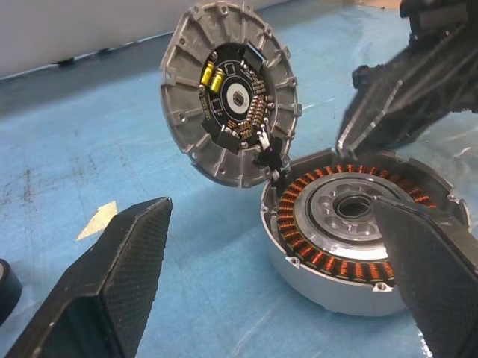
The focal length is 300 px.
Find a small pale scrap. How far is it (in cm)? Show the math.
Position in the image: (105, 212)
Opposite edges: (85, 237), (115, 201)
Apparent size = sqrt((115 - 85)^2 + (237 - 201)^2) = 47 px
Physical size ≈ 3.4 cm
Distance from the camera = focal length * physical size / apparent size = 300 * 3.4 / 47 = 21.7 cm
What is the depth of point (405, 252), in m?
0.08
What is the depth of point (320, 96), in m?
0.31
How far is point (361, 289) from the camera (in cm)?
11.7
